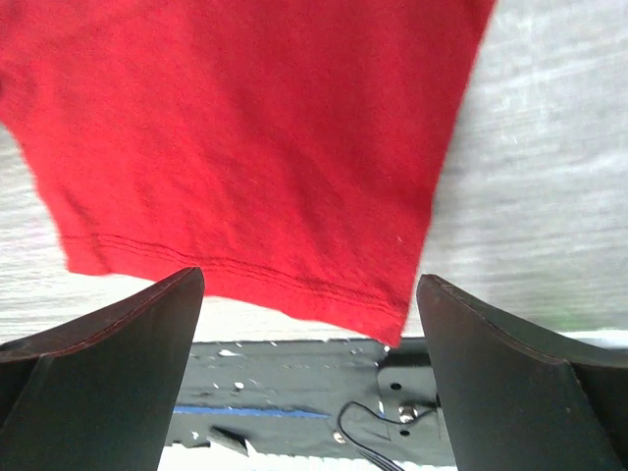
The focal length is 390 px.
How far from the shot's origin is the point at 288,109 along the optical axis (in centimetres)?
15.2

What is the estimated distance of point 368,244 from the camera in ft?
0.569

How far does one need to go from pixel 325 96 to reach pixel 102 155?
0.111m

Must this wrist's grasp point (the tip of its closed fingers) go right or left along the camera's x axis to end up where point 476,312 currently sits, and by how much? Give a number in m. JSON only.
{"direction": "right", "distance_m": 0.044}

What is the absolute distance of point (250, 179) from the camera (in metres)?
0.170

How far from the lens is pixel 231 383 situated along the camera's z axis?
9.73 inches

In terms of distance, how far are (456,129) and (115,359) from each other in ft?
0.432

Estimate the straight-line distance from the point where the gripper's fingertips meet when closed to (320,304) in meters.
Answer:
0.049

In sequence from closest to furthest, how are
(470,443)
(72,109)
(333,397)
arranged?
1. (470,443)
2. (72,109)
3. (333,397)

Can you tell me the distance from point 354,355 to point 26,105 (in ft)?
0.666

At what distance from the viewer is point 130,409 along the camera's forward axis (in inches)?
3.65

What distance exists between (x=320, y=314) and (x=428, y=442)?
0.113 meters

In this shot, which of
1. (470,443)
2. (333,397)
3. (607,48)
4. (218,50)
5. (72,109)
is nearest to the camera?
(470,443)

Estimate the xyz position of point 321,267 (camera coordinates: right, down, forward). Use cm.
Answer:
(0.3, 1.6, 18.4)

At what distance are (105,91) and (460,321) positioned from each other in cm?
16.6

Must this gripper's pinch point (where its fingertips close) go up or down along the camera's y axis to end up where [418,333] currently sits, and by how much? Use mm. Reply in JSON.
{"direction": "down", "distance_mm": 33}

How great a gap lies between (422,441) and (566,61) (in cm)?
21.2

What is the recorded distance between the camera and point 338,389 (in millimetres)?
228

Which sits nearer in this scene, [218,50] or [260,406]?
[218,50]

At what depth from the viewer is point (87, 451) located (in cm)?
7.8

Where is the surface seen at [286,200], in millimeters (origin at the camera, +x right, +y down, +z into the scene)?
(-13, -15, 171)

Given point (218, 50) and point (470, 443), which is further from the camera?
point (218, 50)

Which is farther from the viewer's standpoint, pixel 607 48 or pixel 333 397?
pixel 333 397

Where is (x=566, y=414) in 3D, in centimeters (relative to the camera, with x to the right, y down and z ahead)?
(4.1, 2.9, 6.1)

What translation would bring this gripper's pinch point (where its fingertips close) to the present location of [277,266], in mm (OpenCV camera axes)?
(-16, -2, 40)

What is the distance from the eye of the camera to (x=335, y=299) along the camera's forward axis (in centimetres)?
19.1

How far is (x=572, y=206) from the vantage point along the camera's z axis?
0.148 meters
